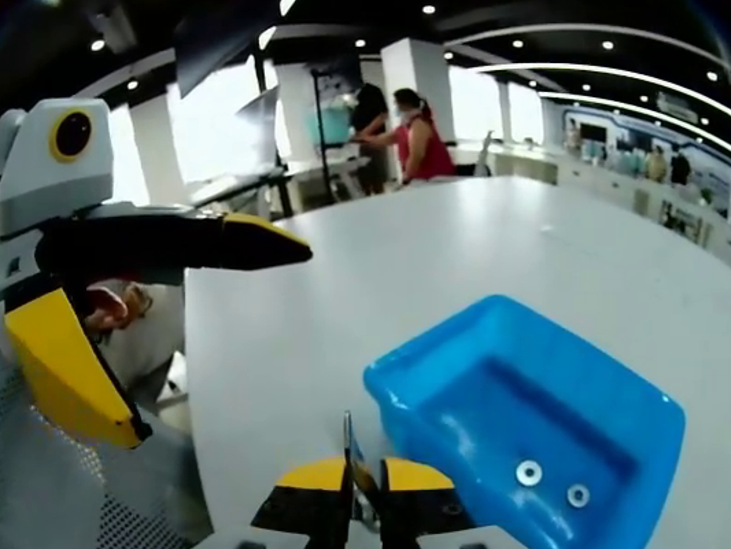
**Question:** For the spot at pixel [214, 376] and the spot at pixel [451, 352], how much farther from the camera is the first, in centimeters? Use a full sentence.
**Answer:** Measured from the camera, the spot at pixel [214, 376] sits behind the spot at pixel [451, 352] by 4.5 cm.

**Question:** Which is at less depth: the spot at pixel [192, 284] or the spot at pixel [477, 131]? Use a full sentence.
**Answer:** Between the spot at pixel [477, 131] and the spot at pixel [192, 284], the nearer to the camera turns out to be the spot at pixel [192, 284].

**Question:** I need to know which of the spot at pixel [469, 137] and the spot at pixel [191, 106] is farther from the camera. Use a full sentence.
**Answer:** Of the spot at pixel [469, 137] and the spot at pixel [191, 106], the camera is farther from the spot at pixel [469, 137].

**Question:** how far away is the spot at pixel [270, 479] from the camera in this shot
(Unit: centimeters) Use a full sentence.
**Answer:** The picture puts the spot at pixel [270, 479] at a depth of 13.7 cm.

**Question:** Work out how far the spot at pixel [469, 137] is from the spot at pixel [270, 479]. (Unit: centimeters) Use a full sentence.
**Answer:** The Euclidean distance from the spot at pixel [469, 137] to the spot at pixel [270, 479] measures 530.5 cm.

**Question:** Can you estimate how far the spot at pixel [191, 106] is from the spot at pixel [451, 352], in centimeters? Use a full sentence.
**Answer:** The spot at pixel [451, 352] and the spot at pixel [191, 106] sit about 433.0 cm from each other.

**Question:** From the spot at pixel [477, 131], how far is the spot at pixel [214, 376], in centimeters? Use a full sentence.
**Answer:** The actual distance between the spot at pixel [477, 131] and the spot at pixel [214, 376] is close to 540.9 cm.

